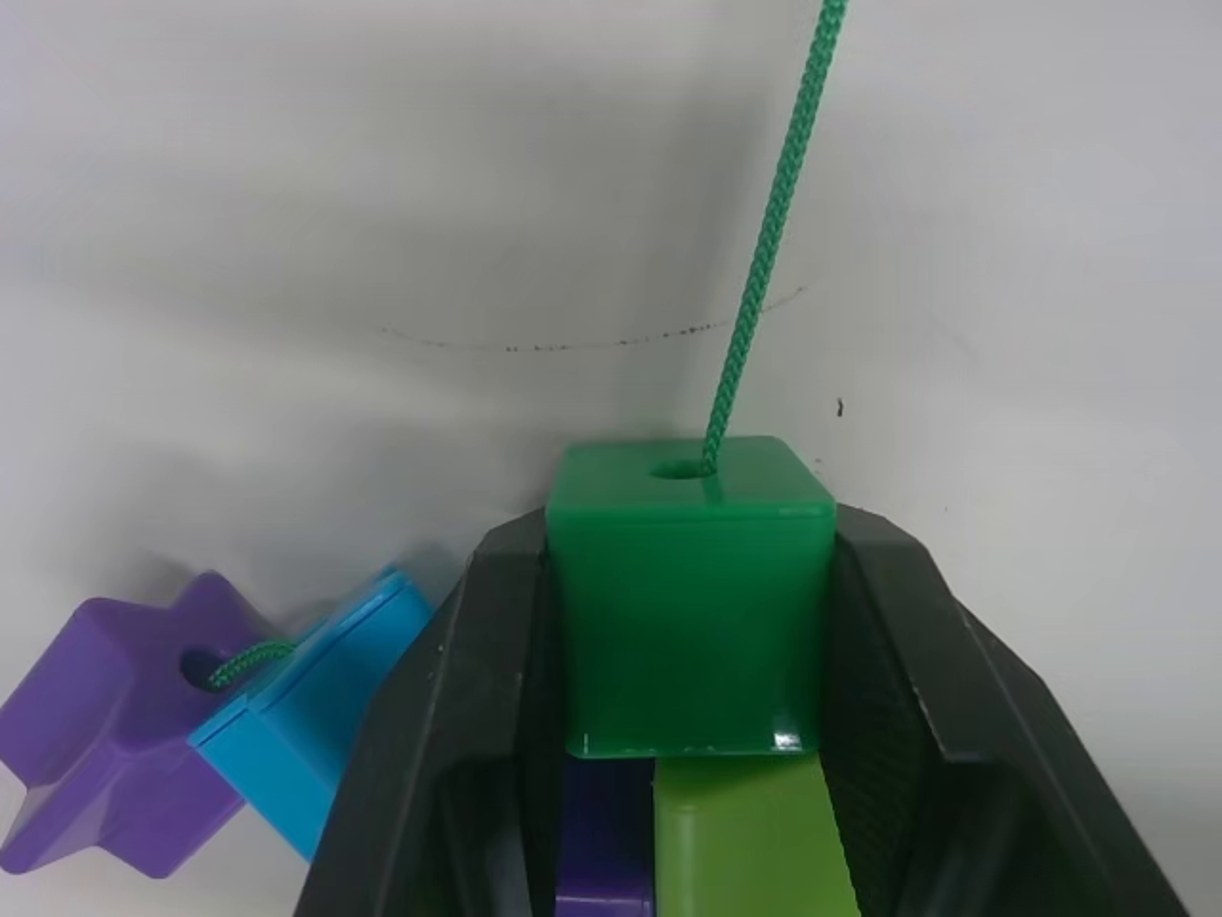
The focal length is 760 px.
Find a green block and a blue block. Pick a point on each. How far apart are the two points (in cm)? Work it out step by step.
Green block: pixel (694, 577), depth ≈ 7.6 cm
Blue block: pixel (281, 740), depth ≈ 8.7 cm
Gap in the image plane ≈ 5.1 cm
Depth gap = 8.7 - 7.6 = 1.1 cm
Distance = sqrt(gap in the image plane^2 + depth gap^2) = sqrt(5.1^2 + 1.1^2) = 5.2 cm
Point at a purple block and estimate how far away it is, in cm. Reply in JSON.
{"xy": [134, 702], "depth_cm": 9.0}
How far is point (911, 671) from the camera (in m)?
0.061
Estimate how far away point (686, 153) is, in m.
0.087
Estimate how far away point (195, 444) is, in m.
0.104
